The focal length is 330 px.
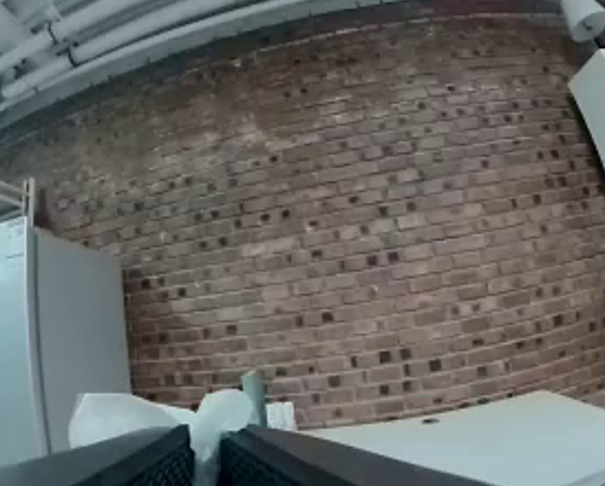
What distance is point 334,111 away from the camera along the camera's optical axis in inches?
53.30

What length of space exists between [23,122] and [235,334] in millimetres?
1670

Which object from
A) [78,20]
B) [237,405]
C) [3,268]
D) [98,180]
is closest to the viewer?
[237,405]

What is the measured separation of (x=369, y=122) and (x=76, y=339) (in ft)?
4.362

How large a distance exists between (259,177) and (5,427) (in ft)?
3.929

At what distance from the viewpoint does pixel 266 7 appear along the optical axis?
1287 millimetres

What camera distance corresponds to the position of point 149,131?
135.4 centimetres

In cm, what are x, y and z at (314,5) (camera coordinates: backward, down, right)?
(-143.5, -112.3, 10.5)

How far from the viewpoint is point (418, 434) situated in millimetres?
958

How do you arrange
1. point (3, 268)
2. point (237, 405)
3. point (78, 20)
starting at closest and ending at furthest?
point (237, 405) < point (3, 268) < point (78, 20)

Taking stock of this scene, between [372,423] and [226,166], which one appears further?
[226,166]

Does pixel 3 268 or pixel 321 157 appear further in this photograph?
pixel 321 157

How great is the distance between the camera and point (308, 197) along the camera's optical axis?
1285 mm

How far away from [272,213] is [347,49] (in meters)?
0.828

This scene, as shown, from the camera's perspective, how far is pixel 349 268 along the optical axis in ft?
4.047

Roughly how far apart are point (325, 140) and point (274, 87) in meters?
0.336

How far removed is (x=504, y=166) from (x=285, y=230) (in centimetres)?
91.7

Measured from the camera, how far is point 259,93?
1376 mm

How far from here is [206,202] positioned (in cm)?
128.8

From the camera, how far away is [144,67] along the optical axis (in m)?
1.426

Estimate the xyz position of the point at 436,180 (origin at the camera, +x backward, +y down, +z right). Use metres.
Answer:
(-1.292, -0.240, 0.518)

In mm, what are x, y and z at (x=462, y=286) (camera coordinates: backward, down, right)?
(-1214, 151, 590)

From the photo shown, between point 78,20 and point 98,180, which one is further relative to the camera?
point 98,180
